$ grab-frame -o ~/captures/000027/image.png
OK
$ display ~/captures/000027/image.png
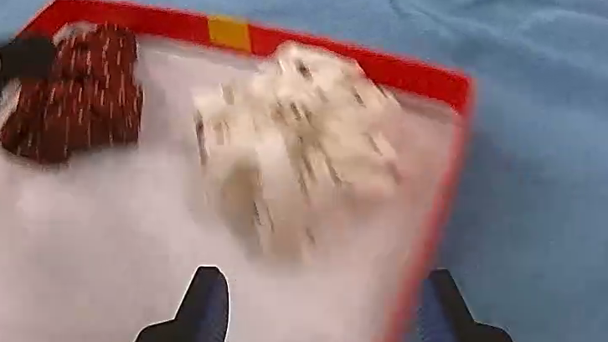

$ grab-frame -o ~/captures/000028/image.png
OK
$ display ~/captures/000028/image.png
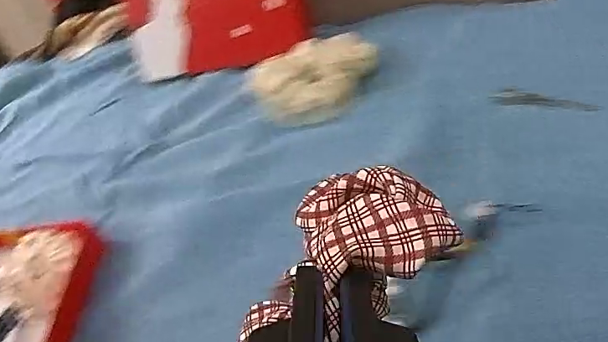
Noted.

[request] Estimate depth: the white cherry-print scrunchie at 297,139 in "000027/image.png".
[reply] ~7.4 inches.
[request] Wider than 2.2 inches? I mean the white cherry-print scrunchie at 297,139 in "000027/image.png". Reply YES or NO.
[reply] YES.
